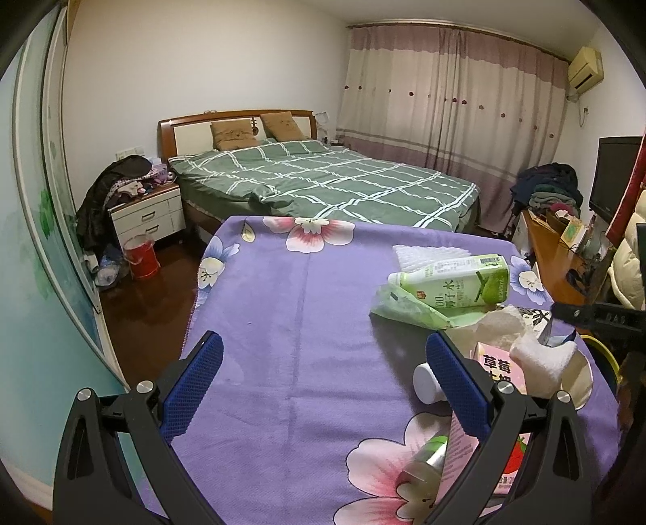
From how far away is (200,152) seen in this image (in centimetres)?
185.9

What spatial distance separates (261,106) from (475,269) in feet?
8.947

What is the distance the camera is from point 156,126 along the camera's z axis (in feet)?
4.929

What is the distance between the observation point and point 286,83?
225.9cm

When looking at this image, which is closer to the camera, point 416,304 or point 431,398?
point 431,398

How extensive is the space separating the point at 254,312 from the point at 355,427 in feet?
0.577

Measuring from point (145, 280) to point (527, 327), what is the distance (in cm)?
189.7

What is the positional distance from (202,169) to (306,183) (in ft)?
2.762

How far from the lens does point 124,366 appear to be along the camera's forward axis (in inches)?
34.89

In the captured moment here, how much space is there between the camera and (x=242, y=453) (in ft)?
0.497

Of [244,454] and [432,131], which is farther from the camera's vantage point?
[432,131]

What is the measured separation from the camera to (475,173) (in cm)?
232.8

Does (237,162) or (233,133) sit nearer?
(237,162)

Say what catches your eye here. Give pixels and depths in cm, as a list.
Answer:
- green carton (456,283): 24.5 cm
- green wrapper (404,311): 25.8 cm
- green bottle (424,465): 12.1 cm
- bed (323,182): 140.7 cm
- white cap (426,382): 19.0 cm
- pink carton (501,372): 13.3 cm

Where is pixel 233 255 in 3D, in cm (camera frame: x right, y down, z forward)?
(-13.9, -1.7, 38.3)

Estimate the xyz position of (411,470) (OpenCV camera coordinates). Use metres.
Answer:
(0.069, 0.155, 0.131)

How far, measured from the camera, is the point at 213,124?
71.45 inches

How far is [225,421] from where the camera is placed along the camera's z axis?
0.570 feet
